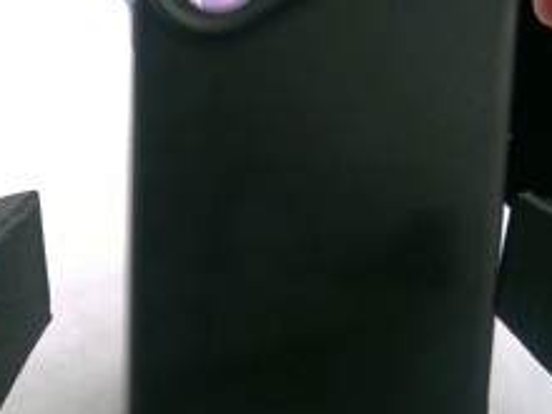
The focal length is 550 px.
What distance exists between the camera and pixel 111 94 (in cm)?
26.1

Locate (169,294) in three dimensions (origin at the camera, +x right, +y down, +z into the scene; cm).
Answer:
(-2.1, 1.7, 10.3)

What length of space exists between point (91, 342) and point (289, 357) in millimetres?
88

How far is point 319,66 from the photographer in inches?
4.23

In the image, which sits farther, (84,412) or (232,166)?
(84,412)

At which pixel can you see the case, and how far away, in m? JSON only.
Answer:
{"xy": [312, 239], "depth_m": 0.105}

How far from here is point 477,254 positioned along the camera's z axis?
0.094 m

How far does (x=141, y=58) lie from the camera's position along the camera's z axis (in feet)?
0.347

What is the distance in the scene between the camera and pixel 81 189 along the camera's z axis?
207mm

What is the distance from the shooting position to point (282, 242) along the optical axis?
0.105 m

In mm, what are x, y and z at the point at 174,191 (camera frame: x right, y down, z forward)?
(-20, -3, 104)

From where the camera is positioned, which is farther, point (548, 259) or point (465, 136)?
point (465, 136)

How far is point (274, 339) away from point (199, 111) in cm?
4.6

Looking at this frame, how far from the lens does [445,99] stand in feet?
0.357

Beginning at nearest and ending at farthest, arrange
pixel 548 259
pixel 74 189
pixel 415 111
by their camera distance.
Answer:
pixel 548 259 < pixel 415 111 < pixel 74 189

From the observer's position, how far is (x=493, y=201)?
0.097 meters

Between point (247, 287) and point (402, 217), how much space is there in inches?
1.28

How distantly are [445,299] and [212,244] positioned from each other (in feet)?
0.139
